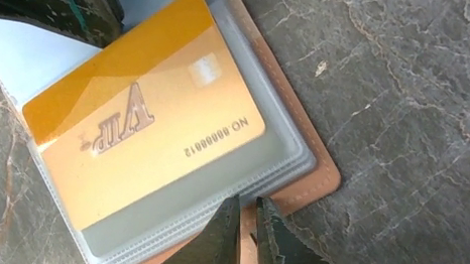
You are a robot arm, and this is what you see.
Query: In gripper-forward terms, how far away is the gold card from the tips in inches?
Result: The gripper's remaining advance to be level with the gold card is 1.1 inches.
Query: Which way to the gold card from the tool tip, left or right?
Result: Relative to my fingers, the gold card is on my left.
